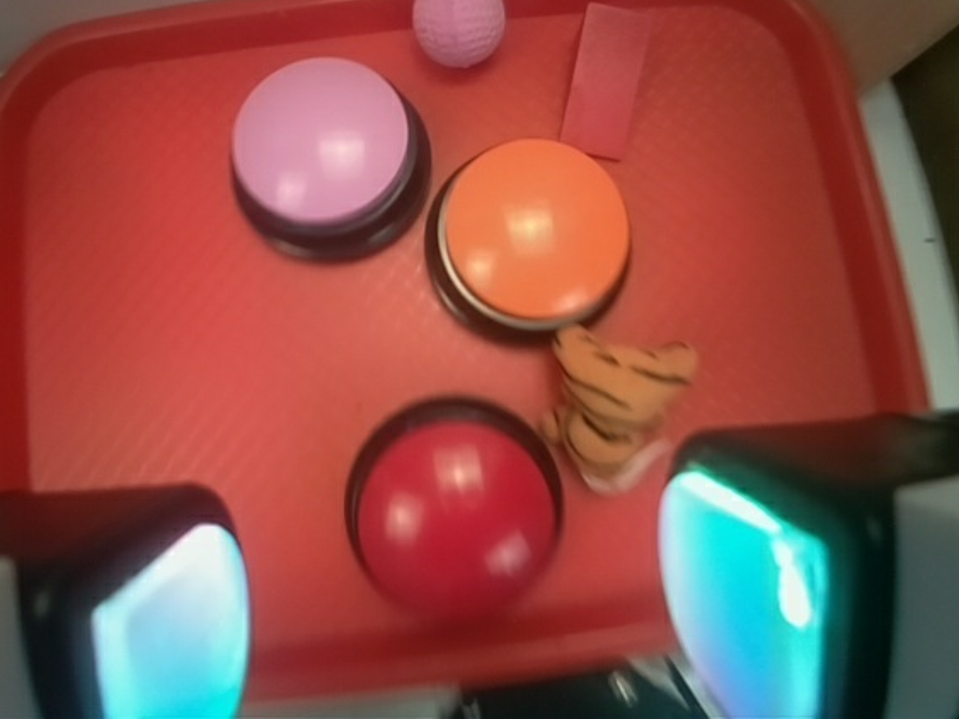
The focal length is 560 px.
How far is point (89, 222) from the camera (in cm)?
26.0
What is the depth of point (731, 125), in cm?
27.5
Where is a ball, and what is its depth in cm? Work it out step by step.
Position in the image: (459, 16)
Edge pixels: (413, 18), (505, 18)
Span in pixels = 505 - 413 = 92 px
Physical span ≈ 4.1 cm
Distance from the camera = focal length × physical span / span in pixels = 560 × 4.1 / 92 = 25.0 cm
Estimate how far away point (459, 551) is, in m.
0.208
